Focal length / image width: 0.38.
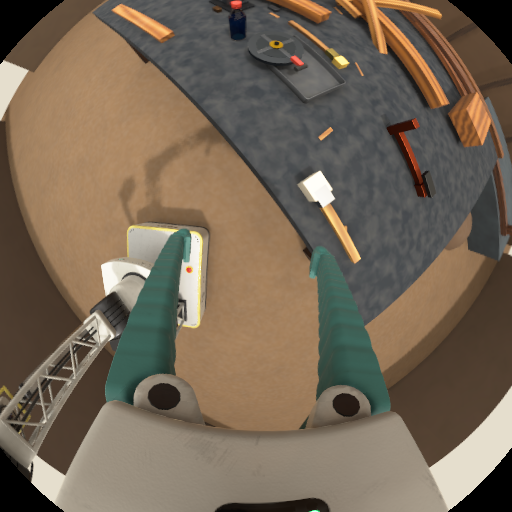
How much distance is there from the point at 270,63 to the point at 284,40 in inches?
4.85

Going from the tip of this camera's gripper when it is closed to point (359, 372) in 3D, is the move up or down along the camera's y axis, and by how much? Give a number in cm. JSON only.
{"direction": "down", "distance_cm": 5.4}

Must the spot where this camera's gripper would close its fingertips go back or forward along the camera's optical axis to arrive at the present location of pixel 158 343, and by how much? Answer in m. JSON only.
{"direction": "back", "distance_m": 0.240}

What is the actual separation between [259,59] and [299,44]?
0.153 meters

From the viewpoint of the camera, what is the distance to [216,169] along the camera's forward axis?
3.934ft

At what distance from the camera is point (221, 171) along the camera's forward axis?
1205mm

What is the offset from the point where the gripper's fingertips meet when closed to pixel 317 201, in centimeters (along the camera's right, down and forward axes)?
(16.9, -13.6, 17.4)

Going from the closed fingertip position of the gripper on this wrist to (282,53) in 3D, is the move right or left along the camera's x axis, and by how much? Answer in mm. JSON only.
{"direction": "right", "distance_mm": 84}

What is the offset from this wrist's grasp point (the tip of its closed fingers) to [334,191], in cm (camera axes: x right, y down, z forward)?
(24.0, -18.4, 21.5)

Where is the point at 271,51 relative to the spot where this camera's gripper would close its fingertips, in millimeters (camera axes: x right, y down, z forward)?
(52, -583, 26)

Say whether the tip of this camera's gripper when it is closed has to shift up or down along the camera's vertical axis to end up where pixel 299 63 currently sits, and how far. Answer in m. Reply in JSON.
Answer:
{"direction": "up", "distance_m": 0.528}

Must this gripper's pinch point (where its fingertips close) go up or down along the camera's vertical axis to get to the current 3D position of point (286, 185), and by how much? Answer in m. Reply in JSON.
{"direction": "up", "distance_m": 0.190}

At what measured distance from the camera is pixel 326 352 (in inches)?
3.49

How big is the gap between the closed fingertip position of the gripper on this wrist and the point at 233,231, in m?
1.039

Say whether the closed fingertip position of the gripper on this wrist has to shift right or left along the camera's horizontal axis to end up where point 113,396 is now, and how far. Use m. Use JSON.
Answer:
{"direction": "left", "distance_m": 0.036}

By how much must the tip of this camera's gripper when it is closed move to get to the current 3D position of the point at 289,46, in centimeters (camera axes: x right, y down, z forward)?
(10.7, -61.7, 1.8)

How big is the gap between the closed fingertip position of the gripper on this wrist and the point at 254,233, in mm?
1036

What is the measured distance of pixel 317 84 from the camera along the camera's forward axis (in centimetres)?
41.5

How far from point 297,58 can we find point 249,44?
15.2 cm

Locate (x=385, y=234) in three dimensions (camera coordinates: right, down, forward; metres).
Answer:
(0.446, -0.074, 0.558)
